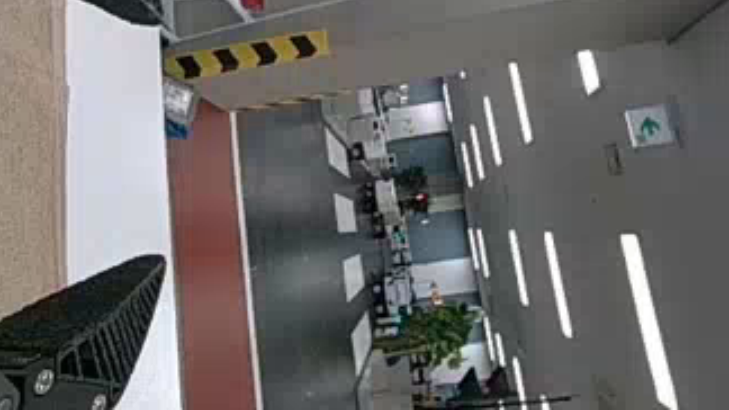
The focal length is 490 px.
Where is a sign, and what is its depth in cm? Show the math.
Position in the image: (649, 120)
Endpoints: (628, 131), (670, 122)
Span in pixels = sqrt((670 - 628)^2 + (131 - 122)^2) = 43 px
Physical span: about 24.4 cm
Depth = focal length * physical span / span in pixels = 490 * 24.4 / 43 = 278.0 cm
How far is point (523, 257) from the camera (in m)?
8.003
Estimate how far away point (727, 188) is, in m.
2.510
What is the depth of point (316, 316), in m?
4.788
